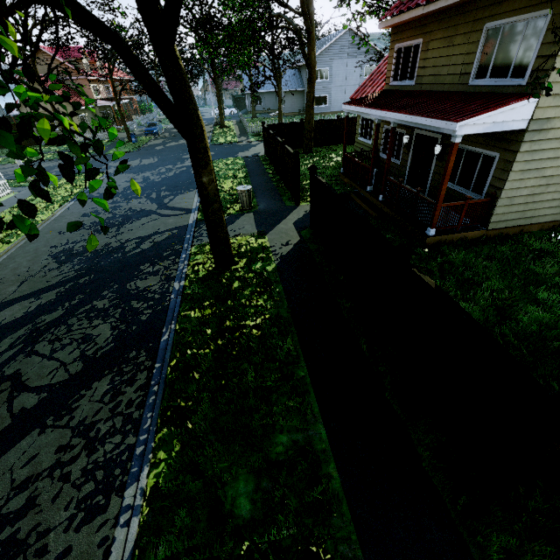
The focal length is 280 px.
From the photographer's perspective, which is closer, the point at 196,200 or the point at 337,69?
the point at 196,200

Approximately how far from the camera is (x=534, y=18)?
6637 mm

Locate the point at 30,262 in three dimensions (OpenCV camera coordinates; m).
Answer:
(-8.82, -0.60, 9.89)

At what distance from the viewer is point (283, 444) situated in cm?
436

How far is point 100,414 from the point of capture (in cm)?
508

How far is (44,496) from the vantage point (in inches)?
161

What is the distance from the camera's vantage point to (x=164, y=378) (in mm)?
5594

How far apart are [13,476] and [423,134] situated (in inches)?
575

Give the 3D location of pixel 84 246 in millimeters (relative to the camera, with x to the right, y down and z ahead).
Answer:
(-7486, -1290, 10719)

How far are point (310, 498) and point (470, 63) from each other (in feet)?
38.9

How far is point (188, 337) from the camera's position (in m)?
6.52

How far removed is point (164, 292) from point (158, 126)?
35435 millimetres

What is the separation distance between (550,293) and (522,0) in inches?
281

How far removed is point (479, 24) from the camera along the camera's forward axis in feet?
26.2

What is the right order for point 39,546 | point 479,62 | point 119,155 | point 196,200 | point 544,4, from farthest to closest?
1. point 196,200
2. point 479,62
3. point 544,4
4. point 39,546
5. point 119,155

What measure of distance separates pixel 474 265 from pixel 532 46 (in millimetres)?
5388

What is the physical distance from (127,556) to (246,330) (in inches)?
148

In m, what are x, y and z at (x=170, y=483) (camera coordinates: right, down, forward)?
(-1.59, 2.94, 4.05)

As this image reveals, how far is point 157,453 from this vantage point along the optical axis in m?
4.49

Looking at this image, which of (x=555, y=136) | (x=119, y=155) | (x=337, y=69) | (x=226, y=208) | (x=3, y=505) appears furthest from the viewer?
(x=337, y=69)

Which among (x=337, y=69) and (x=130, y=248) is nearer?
(x=130, y=248)

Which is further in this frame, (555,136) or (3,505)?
(555,136)

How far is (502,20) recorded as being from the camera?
733 cm
